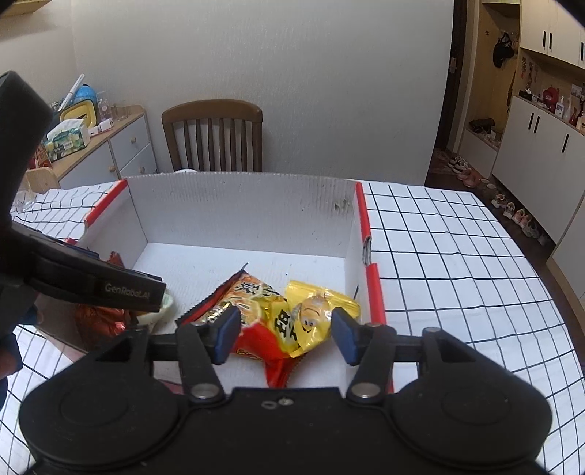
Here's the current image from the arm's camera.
* **distance camera to the orange-red snack bag at [256, 303]:** 20.0 cm
* **the spot at [376, 99] depth (from camera):** 92.9 cm
* **the yellow cartoon packet at [314, 314] distance from viewpoint:** 19.9 cm
* **the spot at [421, 315] depth:** 26.7 cm
* **depth to the checked tabletop at [457, 256]:** 33.3 cm
* **the spot at [308, 59] depth from viewpoint:** 83.2 cm
* **the checked tabletop at [457, 256] to the yellow cartoon packet at [314, 314] dist:** 26.1 cm
* **farther one between the spot at [393, 92] and the spot at [371, 155]:** The spot at [371, 155]
